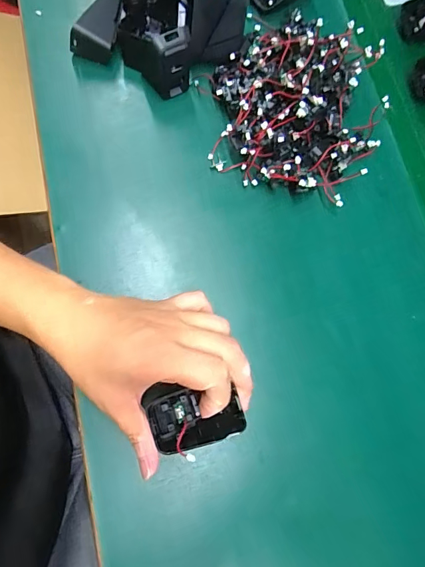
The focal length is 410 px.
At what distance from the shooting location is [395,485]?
1.264 feet

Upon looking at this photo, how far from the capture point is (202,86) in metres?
0.394

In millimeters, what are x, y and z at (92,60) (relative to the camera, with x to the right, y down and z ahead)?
(-124, -232, 391)

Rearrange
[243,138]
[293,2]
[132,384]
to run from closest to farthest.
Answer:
[132,384] → [243,138] → [293,2]

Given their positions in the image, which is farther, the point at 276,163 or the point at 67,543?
the point at 67,543

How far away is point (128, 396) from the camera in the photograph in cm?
29.9

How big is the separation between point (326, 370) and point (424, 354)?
0.084 metres

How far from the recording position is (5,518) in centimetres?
31.9

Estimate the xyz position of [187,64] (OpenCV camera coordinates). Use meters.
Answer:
(-0.025, -0.221, 0.390)

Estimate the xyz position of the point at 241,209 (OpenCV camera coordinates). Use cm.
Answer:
(2.6, -7.2, 39.1)

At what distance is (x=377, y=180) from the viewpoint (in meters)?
0.406

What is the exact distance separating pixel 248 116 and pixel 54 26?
0.229m

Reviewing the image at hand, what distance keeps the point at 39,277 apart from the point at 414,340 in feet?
1.080

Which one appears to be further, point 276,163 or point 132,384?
point 276,163

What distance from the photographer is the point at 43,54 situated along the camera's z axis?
38.6cm

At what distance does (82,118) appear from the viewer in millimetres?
387

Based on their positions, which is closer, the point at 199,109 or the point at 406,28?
the point at 199,109

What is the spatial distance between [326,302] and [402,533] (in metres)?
0.192

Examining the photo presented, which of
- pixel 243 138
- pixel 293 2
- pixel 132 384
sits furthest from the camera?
pixel 293 2

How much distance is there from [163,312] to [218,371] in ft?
0.223

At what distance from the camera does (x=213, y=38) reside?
0.374 m

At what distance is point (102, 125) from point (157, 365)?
0.249 metres

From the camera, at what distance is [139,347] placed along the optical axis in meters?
0.288
